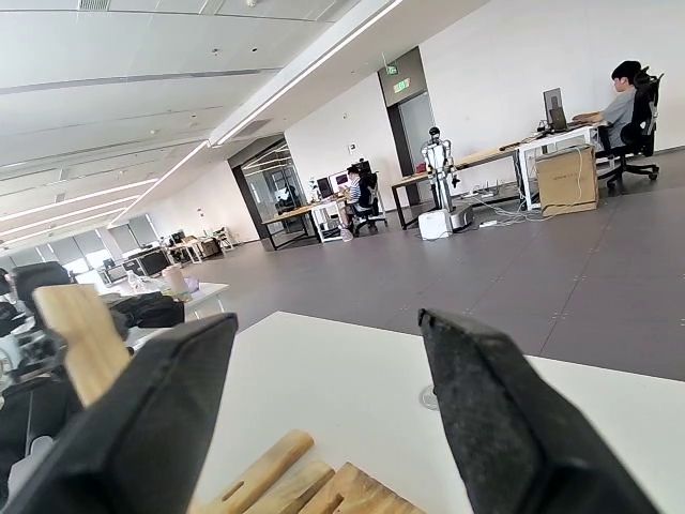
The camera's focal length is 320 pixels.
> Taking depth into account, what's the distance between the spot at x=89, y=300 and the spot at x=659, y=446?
~51.0 cm
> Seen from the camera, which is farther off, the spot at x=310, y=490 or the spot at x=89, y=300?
The spot at x=310, y=490 is further.
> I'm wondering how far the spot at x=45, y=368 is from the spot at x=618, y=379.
Roughly 54.7 cm.
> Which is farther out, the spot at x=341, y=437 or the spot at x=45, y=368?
The more distant is the spot at x=341, y=437.
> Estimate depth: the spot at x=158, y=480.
I'd say 6.2 cm.
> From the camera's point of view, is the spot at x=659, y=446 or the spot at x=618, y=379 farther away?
I'd go with the spot at x=618, y=379.
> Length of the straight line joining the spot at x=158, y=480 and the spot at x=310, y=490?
About 32.6 cm.
